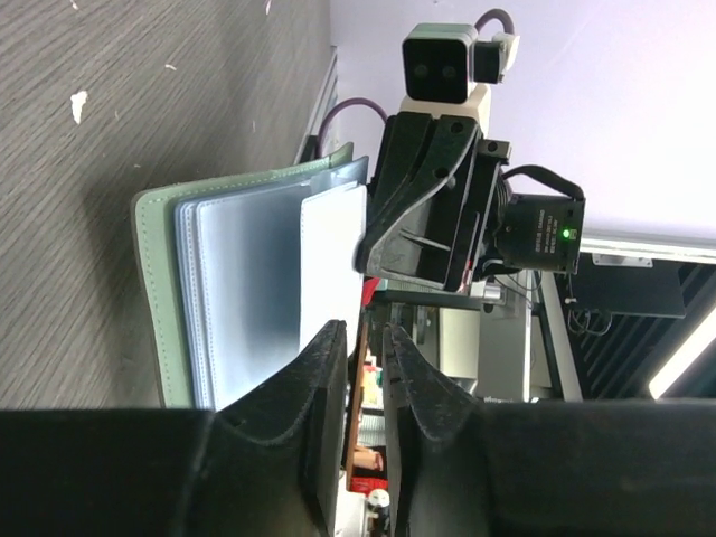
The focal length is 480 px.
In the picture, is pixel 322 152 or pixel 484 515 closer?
pixel 484 515

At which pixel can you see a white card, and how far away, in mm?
(332, 266), 198 mm

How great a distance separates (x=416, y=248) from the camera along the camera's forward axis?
0.886ft

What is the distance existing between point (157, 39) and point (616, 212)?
2.647 ft

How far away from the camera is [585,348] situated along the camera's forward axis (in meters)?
4.563

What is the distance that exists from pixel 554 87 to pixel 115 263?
655 millimetres

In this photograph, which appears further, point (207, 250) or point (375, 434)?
point (375, 434)

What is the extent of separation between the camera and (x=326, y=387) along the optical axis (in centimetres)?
9.1

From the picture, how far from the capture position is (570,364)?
5077 millimetres

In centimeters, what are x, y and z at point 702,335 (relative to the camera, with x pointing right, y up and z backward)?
(213.1, -41.2, -290.9)

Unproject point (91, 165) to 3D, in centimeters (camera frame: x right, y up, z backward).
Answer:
(-8.4, 3.3, -15.3)

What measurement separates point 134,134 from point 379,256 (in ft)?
0.373

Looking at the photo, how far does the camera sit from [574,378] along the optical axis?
16.148 ft

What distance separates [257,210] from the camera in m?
0.182

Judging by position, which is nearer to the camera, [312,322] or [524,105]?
[312,322]

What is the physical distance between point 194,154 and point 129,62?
0.064 m

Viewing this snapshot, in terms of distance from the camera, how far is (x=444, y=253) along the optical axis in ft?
0.906

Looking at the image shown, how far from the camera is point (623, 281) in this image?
95.3 centimetres
